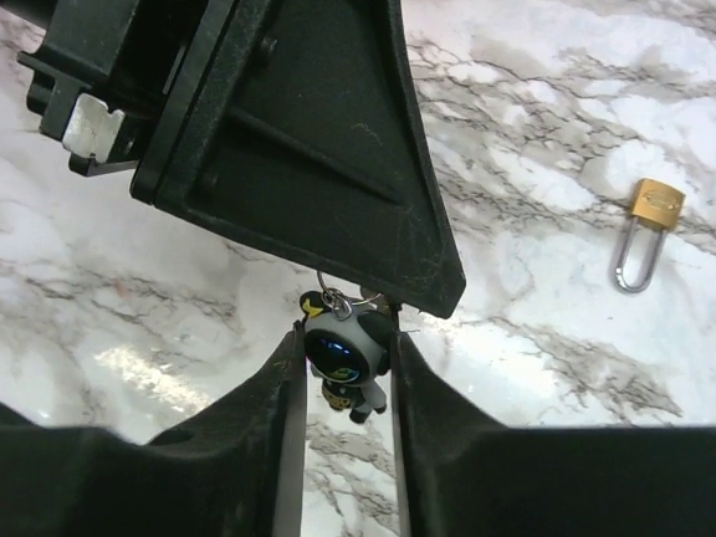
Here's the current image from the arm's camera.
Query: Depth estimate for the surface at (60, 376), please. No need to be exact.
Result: The distance from the camera to the surface at (60, 376) is 29cm.
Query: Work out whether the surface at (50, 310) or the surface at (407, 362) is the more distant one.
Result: In this photo, of the surface at (50, 310) and the surface at (407, 362), the more distant one is the surface at (50, 310).
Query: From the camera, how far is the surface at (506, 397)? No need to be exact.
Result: Looking through the camera, the surface at (506, 397) is about 30cm away.
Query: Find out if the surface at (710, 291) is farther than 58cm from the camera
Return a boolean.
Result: False
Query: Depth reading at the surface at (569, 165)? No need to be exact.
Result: Along the camera's viewing axis, the surface at (569, 165) is 32cm out.
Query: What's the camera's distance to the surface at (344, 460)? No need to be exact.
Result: The camera depth at the surface at (344, 460) is 29cm.
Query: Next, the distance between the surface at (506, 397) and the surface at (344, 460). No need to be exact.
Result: Measured in 3D, the distance from the surface at (506, 397) to the surface at (344, 460) is 11cm.
